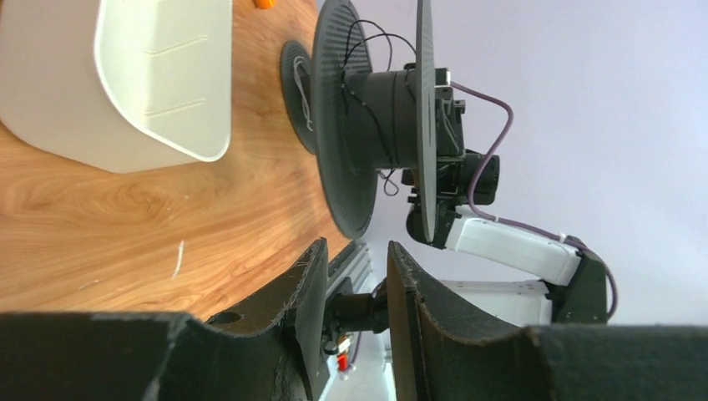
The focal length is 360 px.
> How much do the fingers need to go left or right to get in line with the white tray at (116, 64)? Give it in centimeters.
Left 18.0 cm.
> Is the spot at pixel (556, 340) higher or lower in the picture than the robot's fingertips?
Lower.
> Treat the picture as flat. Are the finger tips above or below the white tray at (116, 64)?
Below.
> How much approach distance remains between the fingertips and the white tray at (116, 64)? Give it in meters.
0.165 m.
